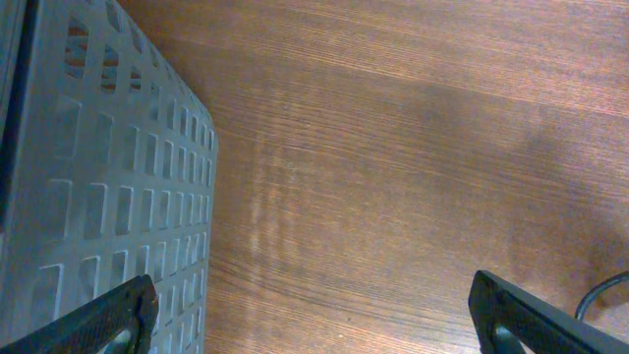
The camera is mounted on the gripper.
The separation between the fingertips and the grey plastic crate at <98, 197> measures 0.126 meters.
